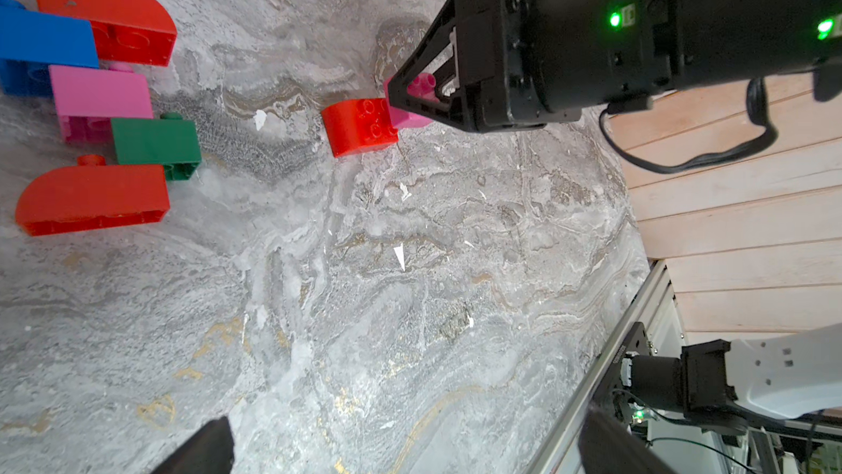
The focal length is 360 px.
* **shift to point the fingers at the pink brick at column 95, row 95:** left by 5.0 in, then up by 2.6 in
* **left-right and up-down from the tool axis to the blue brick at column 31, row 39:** left by 5.7 in, then up by 3.4 in
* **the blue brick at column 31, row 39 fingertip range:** 7.5 in
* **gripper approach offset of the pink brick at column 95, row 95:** 3.7 in
